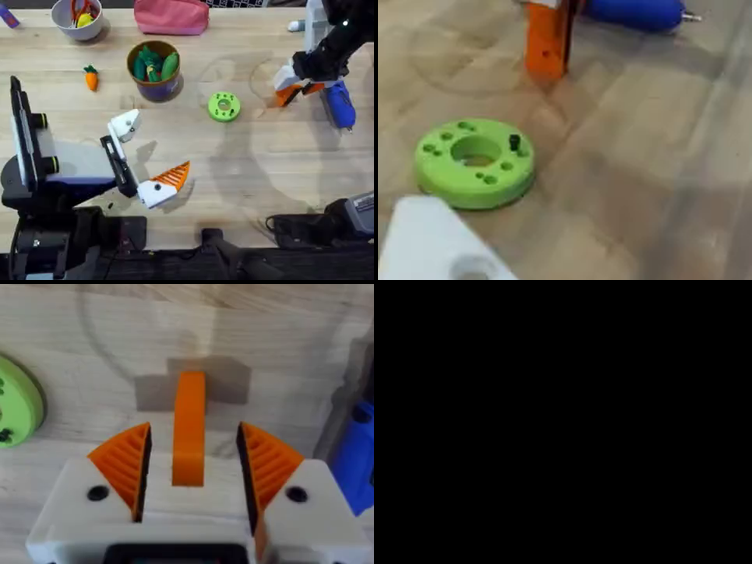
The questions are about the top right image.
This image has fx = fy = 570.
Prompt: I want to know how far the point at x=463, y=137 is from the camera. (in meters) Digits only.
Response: 0.432

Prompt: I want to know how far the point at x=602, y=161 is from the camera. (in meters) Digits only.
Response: 0.456

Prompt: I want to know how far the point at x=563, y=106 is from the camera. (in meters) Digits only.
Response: 0.516

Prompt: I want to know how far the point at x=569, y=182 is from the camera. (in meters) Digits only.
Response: 0.433

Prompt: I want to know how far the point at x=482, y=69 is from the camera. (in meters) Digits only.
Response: 0.556

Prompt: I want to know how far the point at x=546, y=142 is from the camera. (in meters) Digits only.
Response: 0.471

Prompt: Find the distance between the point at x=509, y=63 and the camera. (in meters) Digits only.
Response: 0.572

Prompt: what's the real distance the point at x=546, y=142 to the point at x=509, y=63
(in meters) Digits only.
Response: 0.135

